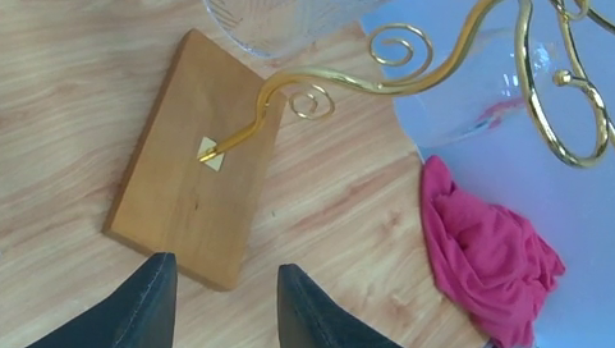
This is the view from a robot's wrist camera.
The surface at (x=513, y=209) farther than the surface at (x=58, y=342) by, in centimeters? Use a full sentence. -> The depth of the surface at (x=513, y=209) minus the depth of the surface at (x=58, y=342) comes out to 68.1 centimeters.
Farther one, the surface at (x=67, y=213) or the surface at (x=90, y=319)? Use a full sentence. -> Between the surface at (x=67, y=213) and the surface at (x=90, y=319), the one lying at greater depth is the surface at (x=67, y=213).
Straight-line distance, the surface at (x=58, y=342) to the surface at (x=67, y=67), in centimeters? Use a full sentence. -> The actual distance between the surface at (x=58, y=342) and the surface at (x=67, y=67) is close to 39.7 centimeters.
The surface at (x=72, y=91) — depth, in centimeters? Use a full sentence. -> The distance from the camera to the surface at (x=72, y=91) is 42.7 centimeters.
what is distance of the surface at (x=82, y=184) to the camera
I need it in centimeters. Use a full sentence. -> The depth of the surface at (x=82, y=184) is 41.2 centimeters.
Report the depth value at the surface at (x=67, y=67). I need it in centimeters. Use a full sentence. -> The camera is separated from the surface at (x=67, y=67) by 42.9 centimeters.
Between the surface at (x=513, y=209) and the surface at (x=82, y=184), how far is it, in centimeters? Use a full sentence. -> Going straight from the surface at (x=82, y=184) to the surface at (x=513, y=209) covers 56.4 centimeters.
